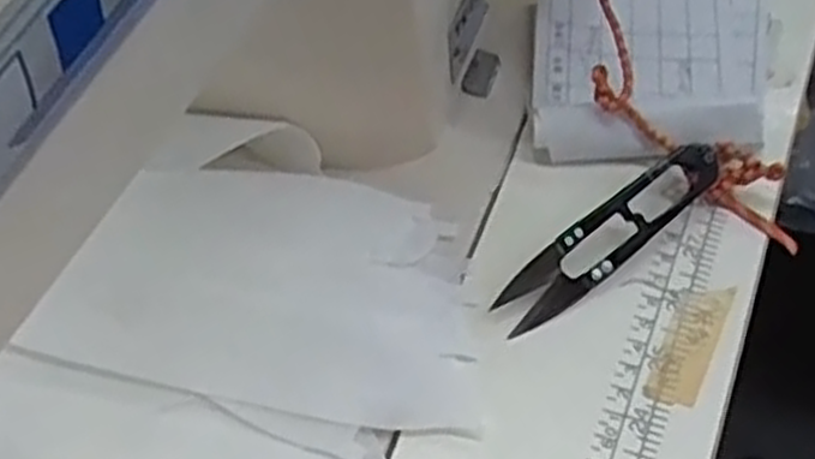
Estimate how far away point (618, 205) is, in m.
0.347
